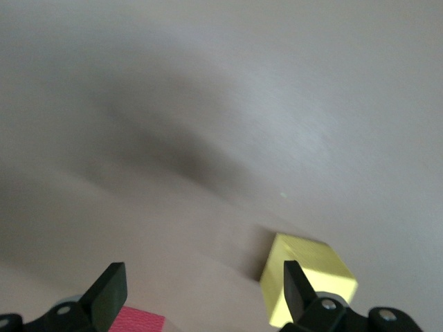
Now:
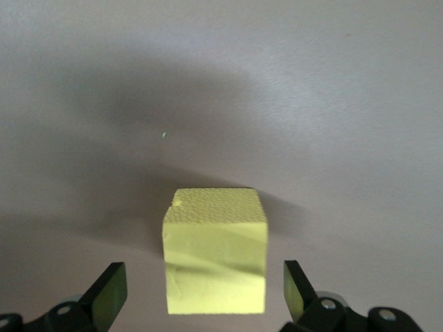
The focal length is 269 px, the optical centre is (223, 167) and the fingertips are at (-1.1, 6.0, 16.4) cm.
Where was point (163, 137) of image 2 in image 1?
[282, 196]
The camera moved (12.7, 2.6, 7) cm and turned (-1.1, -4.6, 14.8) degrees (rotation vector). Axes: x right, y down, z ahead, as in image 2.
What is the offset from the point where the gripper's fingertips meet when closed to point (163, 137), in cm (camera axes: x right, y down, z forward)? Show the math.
In image 1: (282, 196)
Lens distortion: small
With the camera's turn undone = (282, 196) rotated by (1.1, 4.6, -14.8) degrees = (310, 172)
Shift in x = 310 - 163 = 147 px
Pixels from centre = 310 - 223 = 87 px
Depth = (focal length · move right - pixels from centre · move ahead) / shift = (269 · 12.7 - 87 · 7) / 147 = (3416.3 - 609) / 147 = 2807.3 / 147 = 19.1 cm
Right of the camera = (x - centre x) · depth / focal length = (163 - 223) · 19.1 / 269 = -4.3 cm
Down from the camera = (y - centre y) · depth / focal length = (137 - 167) · 19.1 / 269 = -2.1 cm
From the fingertips = (right, down, depth) - fingertips = (-4.3, -2.1, 19.1) - (-1.1, 6.0, 16.4) = (-3.2, -8.1, 2.7) cm
Is that point where the fingertips would close? no
